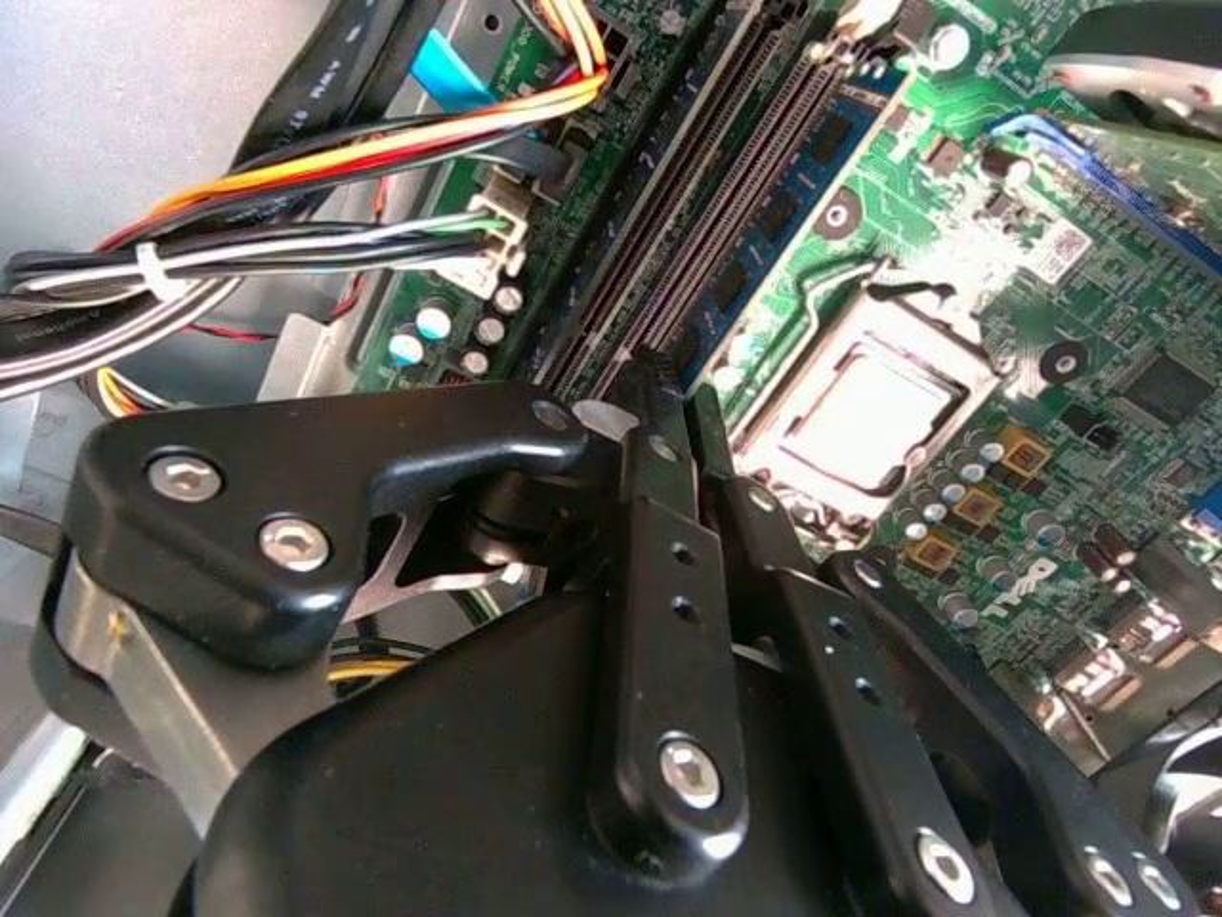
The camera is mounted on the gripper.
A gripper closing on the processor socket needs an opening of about 5.6 centimetres.
